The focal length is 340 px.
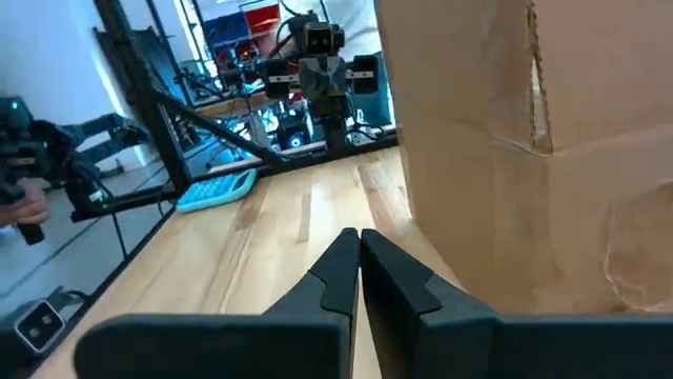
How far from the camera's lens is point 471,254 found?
0.945ft

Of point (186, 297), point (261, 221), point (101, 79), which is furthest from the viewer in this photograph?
point (101, 79)

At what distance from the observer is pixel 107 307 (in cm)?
43.4

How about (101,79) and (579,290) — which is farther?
(101,79)

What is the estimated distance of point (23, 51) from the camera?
3050mm

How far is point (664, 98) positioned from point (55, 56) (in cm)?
425.0

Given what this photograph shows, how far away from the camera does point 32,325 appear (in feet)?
1.207

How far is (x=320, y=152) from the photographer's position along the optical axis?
0.770 m

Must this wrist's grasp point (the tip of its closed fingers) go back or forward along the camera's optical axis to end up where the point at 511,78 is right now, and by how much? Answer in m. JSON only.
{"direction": "forward", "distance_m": 0.067}

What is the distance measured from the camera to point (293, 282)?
0.399m

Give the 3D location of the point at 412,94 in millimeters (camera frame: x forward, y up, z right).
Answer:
(327, 93, 75)

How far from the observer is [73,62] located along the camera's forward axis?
3216 millimetres

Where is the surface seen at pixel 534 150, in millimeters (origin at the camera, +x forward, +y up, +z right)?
(176, 21, 104)

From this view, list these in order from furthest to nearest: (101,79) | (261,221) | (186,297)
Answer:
(101,79)
(261,221)
(186,297)

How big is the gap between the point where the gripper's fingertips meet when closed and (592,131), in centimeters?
13.8

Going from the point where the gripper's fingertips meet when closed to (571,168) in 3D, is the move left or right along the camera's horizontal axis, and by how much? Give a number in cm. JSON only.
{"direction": "right", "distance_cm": 11.0}

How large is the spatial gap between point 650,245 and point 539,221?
0.231 ft

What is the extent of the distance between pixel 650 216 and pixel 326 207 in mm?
413

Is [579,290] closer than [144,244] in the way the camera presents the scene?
Yes

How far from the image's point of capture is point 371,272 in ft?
0.283

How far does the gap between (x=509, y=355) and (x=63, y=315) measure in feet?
1.706

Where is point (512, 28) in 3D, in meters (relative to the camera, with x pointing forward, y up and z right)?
(0.165, 0.079, 0.087)

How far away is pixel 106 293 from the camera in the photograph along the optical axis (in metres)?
0.463

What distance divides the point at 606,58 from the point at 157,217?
70.1 cm

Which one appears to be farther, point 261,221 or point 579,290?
point 261,221

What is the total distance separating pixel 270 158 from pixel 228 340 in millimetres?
720

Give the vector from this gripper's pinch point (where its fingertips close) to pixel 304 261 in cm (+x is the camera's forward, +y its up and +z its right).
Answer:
(32.4, -7.1, -4.9)
